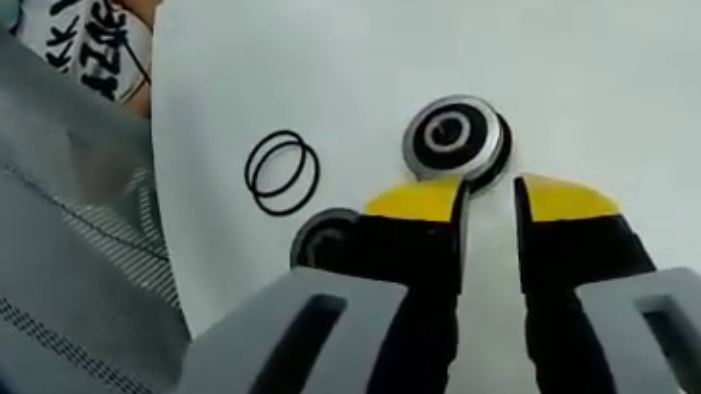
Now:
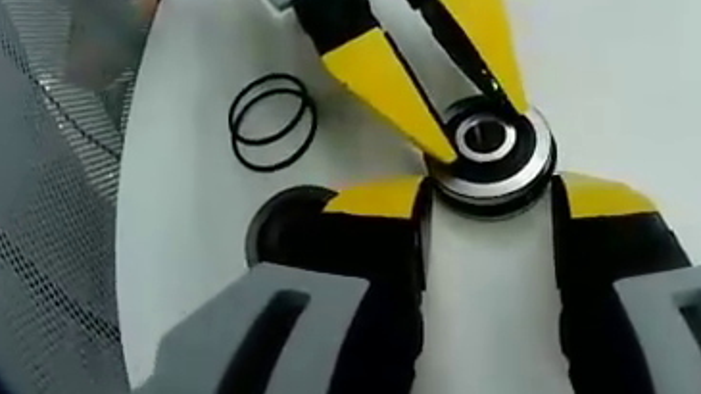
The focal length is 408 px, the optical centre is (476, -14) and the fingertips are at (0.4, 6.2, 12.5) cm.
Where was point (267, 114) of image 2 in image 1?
[277, 167]
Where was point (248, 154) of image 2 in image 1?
[271, 204]
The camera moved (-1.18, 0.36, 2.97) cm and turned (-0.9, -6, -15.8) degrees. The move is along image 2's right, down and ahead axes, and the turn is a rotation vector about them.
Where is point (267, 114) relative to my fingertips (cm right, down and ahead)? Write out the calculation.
In image 1: (277, 167)
Lens distortion: too large to triangulate
Depth ≈ 16.3 cm
Right of the camera ≈ -9.6 cm
Down from the camera ≈ 5.8 cm
Offset = (right, down, depth) - fingertips = (-9.6, 5.8, 16.3) - (0.4, 6.2, 12.5) = (-10.0, -0.4, 3.8) cm
Between the fingers? no
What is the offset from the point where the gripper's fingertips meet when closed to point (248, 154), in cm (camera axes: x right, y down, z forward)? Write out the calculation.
In image 1: (271, 204)
Lens distortion: too large to triangulate
Depth ≈ 14.4 cm
Right of the camera ≈ -9.7 cm
Down from the camera ≈ 7.2 cm
Offset = (right, down, depth) - fingertips = (-9.7, 7.2, 14.4) - (0.4, 6.2, 12.5) = (-10.1, 1.0, 1.9) cm
Between the fingers? no
